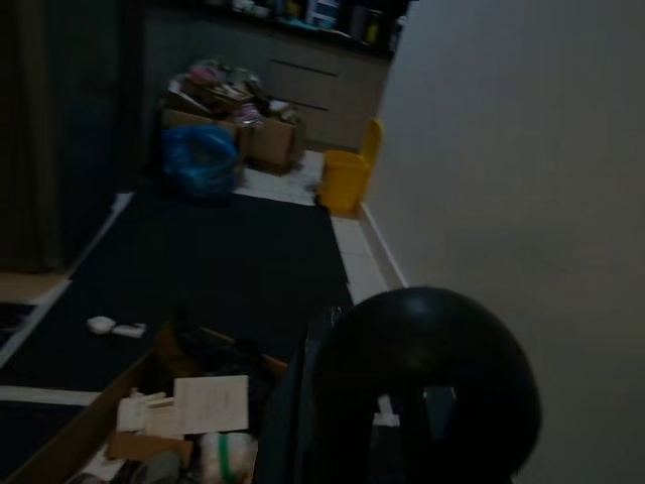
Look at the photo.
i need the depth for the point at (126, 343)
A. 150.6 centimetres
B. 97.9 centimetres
B
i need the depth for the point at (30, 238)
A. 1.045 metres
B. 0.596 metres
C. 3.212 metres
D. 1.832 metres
A
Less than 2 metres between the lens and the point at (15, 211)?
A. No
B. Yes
B
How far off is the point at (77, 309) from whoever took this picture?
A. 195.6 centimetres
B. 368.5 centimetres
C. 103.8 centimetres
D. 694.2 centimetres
C
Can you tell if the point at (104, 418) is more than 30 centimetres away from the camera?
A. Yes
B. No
A
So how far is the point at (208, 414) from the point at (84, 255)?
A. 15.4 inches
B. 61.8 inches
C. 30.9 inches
C
